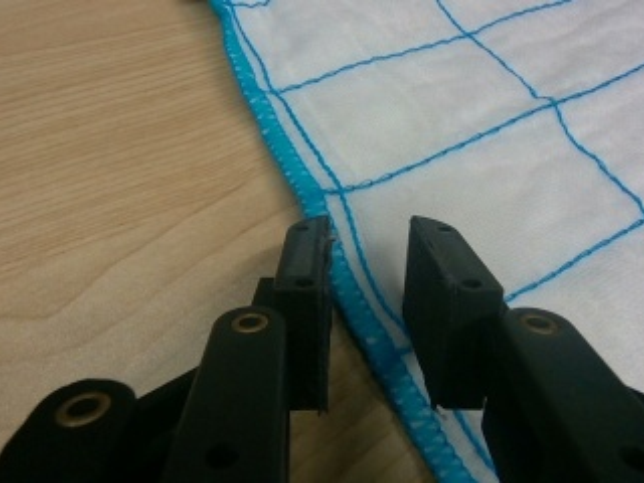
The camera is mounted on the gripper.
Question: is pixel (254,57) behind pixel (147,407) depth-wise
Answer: Yes

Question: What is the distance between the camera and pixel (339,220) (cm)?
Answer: 12.3

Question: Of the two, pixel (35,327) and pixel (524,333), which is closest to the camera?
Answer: pixel (524,333)

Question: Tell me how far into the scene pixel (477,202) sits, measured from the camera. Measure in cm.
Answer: 12.7

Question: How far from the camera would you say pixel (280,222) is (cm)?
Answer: 12.2

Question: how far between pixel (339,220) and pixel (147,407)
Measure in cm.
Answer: 7.4

